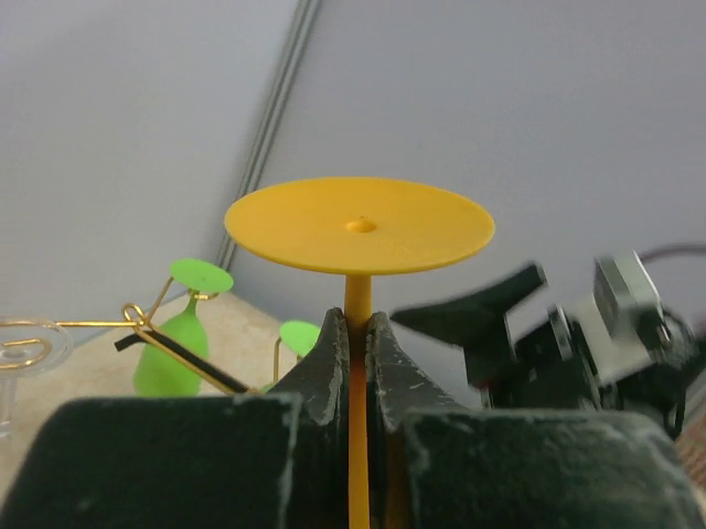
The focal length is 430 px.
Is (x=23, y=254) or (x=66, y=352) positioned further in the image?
(x=23, y=254)

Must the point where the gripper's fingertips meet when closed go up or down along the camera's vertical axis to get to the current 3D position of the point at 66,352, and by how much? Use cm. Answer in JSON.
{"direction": "down", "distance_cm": 4.8}

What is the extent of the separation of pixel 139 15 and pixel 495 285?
560mm

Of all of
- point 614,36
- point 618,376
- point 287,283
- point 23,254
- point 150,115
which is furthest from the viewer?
point 287,283

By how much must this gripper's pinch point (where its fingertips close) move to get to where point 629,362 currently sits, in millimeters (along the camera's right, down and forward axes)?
(168, 41, 117)

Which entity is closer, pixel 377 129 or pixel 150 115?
pixel 150 115

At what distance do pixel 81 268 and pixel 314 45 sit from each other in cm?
61.8

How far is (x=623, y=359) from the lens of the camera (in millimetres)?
268

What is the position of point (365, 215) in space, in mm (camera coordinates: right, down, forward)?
(2, -15, 128)

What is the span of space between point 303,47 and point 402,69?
0.713 ft

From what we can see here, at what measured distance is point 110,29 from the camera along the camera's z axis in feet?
1.723

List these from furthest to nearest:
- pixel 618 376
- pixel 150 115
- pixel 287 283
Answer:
pixel 287 283 → pixel 150 115 → pixel 618 376

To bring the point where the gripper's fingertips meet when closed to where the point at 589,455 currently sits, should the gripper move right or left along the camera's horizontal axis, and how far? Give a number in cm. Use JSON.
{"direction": "right", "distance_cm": 1.6}

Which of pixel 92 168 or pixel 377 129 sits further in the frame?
pixel 377 129

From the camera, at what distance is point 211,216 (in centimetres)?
94.0

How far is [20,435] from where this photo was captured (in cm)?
54.6

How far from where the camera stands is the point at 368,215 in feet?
0.421

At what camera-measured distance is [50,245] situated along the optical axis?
0.599 metres

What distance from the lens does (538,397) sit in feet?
0.935

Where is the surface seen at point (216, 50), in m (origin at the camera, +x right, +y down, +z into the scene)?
(-0.236, -0.358, 0.711)

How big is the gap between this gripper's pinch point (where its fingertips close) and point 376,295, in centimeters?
83.3

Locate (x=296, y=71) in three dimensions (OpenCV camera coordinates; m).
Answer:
(-0.133, -0.414, 0.914)

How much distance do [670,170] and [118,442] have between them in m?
0.937

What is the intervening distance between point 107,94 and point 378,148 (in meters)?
0.503

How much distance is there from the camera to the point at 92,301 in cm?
72.7

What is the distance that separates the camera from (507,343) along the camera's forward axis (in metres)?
0.330

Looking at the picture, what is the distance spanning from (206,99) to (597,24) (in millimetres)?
689
